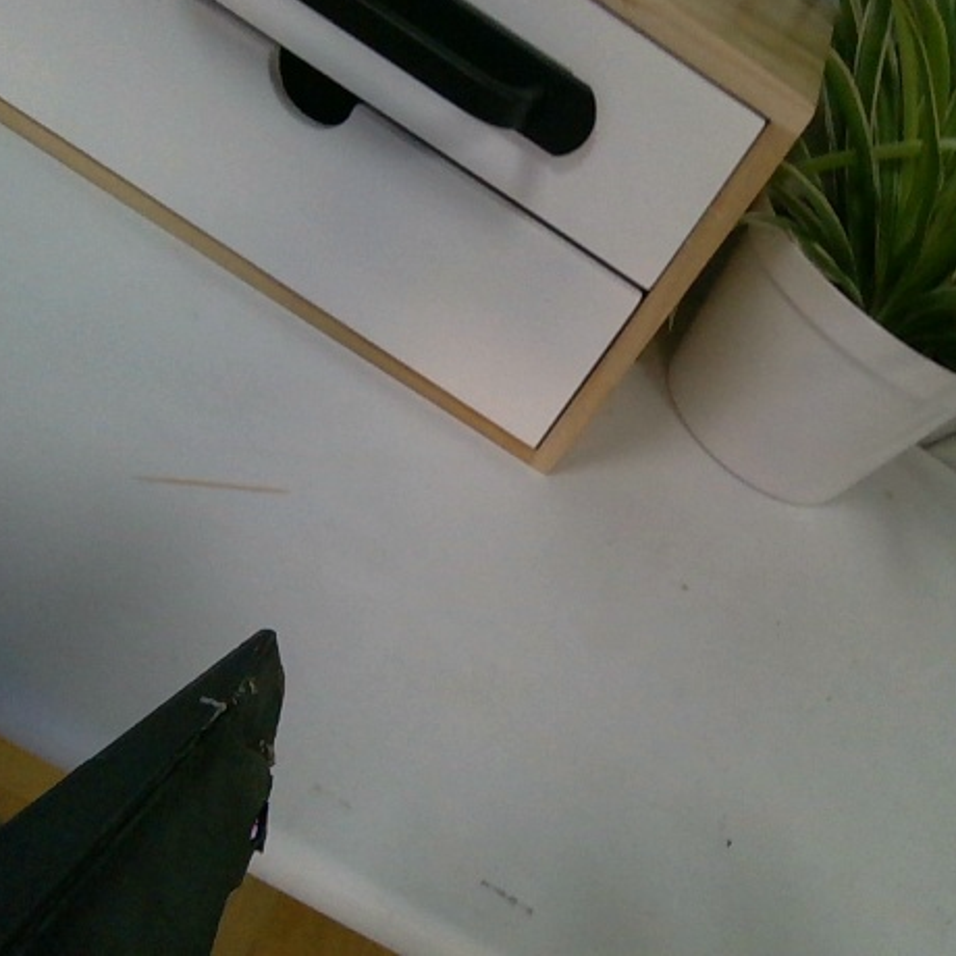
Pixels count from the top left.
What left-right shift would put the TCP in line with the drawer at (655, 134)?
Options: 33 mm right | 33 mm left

33 mm right

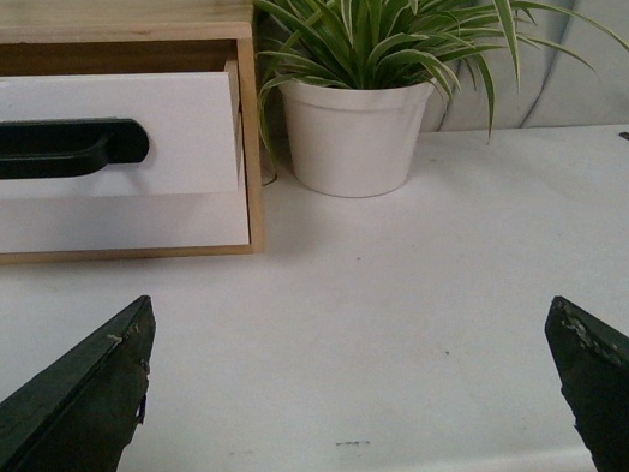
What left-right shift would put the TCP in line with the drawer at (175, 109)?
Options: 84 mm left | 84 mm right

84 mm left

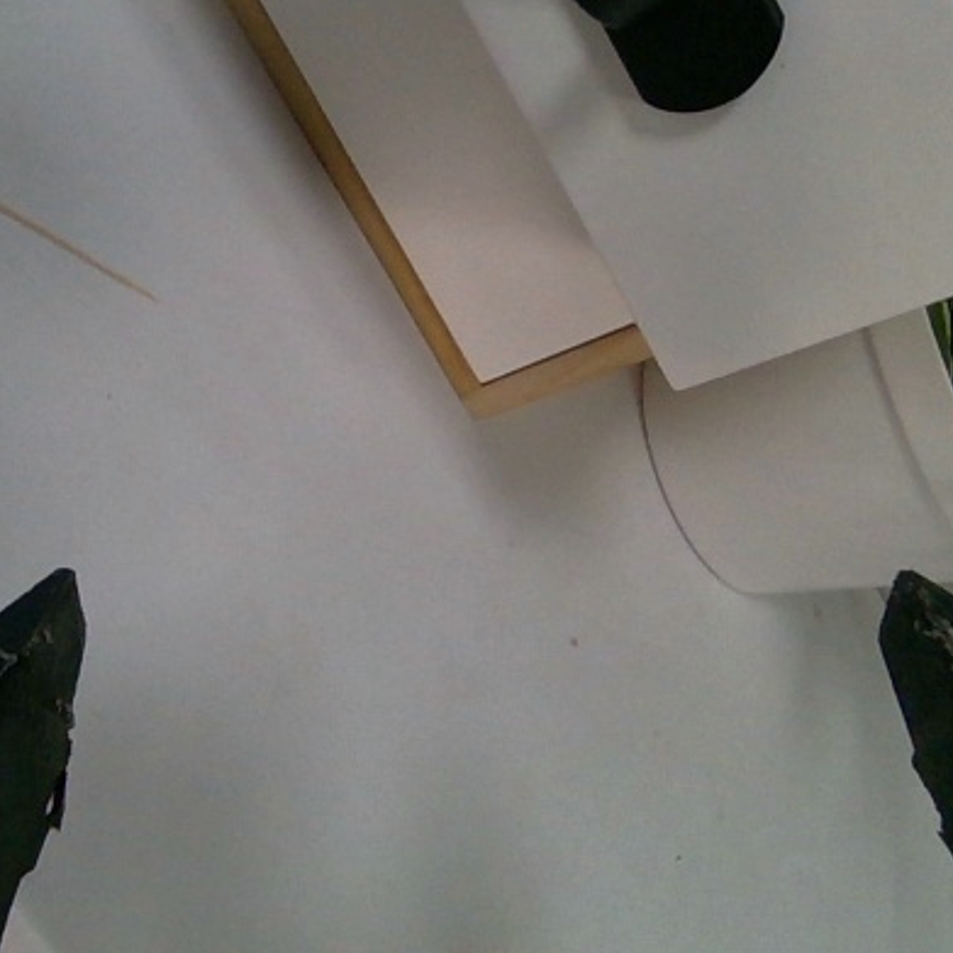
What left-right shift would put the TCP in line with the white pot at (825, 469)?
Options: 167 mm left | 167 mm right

167 mm right

